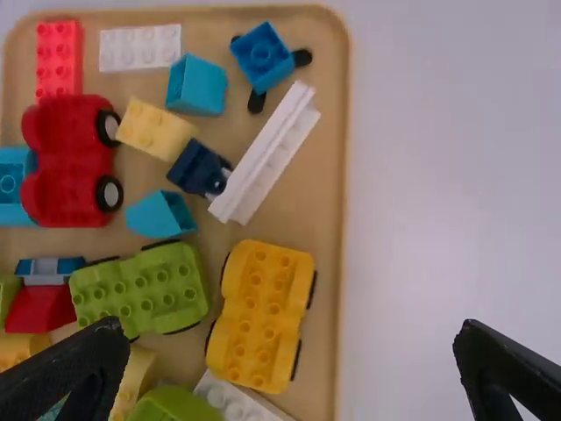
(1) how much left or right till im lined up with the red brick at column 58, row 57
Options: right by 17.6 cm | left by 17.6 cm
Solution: left by 17.6 cm
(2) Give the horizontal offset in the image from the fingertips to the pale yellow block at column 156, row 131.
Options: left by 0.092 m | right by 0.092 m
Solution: left by 0.092 m
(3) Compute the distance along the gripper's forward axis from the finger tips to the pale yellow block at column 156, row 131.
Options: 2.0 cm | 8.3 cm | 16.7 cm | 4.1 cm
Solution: 16.7 cm
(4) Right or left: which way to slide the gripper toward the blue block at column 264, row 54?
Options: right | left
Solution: left
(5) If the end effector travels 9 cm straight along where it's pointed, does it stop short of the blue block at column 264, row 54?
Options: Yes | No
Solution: Yes
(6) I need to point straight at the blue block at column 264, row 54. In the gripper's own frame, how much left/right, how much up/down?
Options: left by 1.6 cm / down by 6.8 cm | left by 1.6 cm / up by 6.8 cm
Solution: left by 1.6 cm / up by 6.8 cm
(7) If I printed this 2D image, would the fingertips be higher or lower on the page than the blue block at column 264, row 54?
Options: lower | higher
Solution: lower
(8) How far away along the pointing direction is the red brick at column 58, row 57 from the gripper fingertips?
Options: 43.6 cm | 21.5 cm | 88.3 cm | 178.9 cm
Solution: 21.5 cm
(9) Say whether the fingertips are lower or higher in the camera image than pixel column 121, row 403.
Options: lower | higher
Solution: higher
